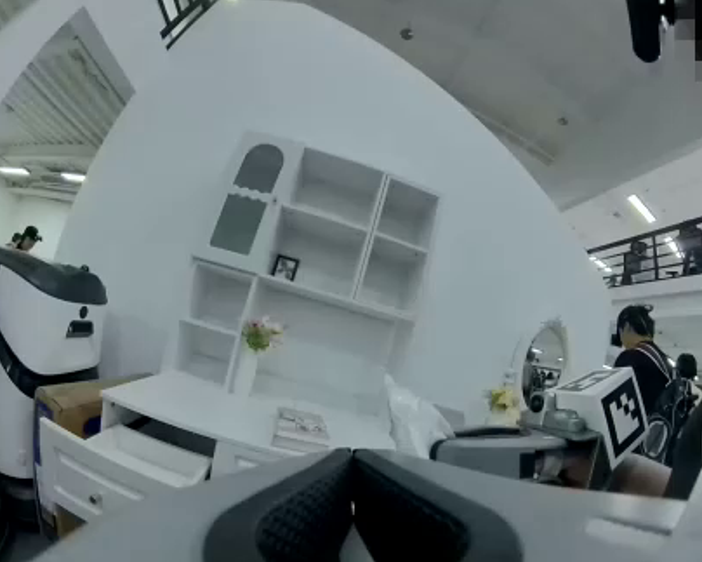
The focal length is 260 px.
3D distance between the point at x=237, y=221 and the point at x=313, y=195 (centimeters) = 49
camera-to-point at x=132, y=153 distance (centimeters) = 136
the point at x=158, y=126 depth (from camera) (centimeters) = 142
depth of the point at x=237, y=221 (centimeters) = 109
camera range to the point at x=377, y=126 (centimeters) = 160
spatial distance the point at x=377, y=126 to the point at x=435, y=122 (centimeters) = 44
